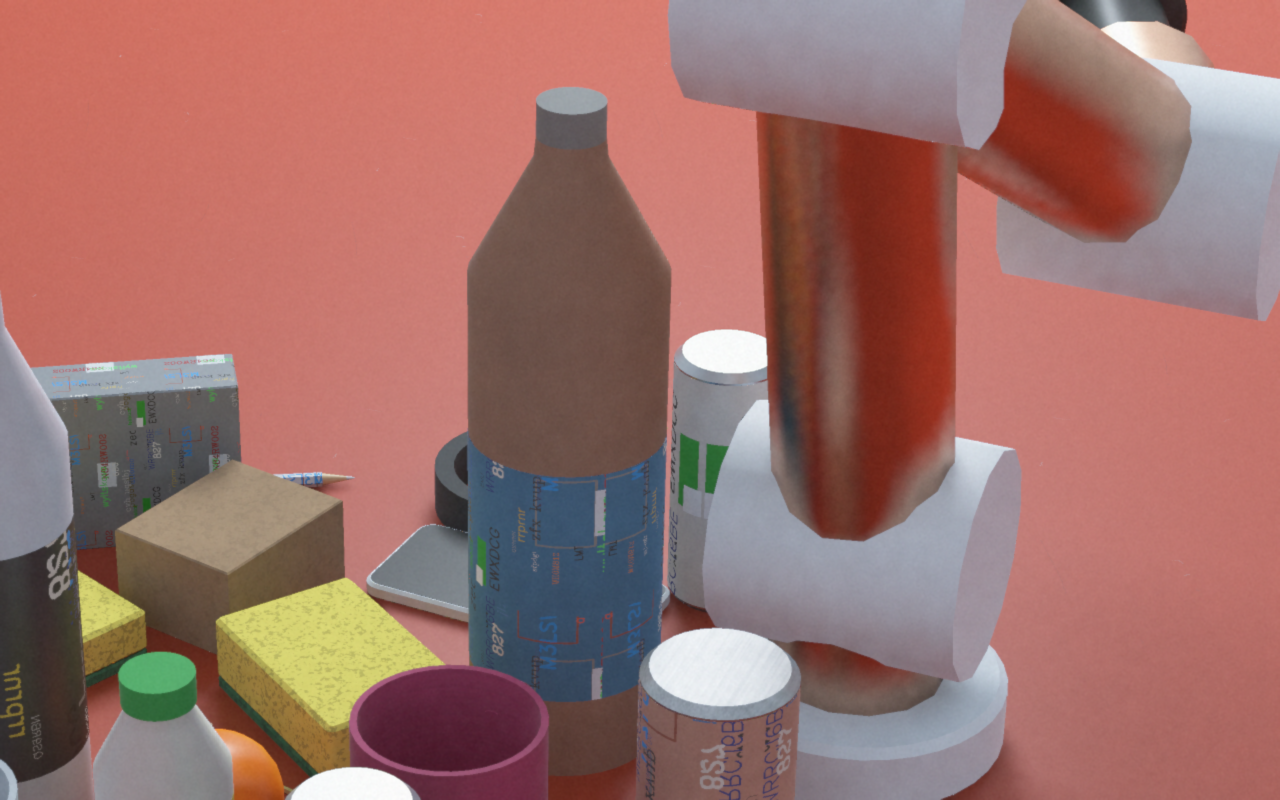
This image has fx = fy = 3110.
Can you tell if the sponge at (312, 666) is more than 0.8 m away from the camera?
yep
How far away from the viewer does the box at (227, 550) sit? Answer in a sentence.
Its depth is about 1.48 m.
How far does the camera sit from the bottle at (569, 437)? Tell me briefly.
About 1.33 m from the camera.
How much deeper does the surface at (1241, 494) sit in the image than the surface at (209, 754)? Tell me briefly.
by 0.42 m
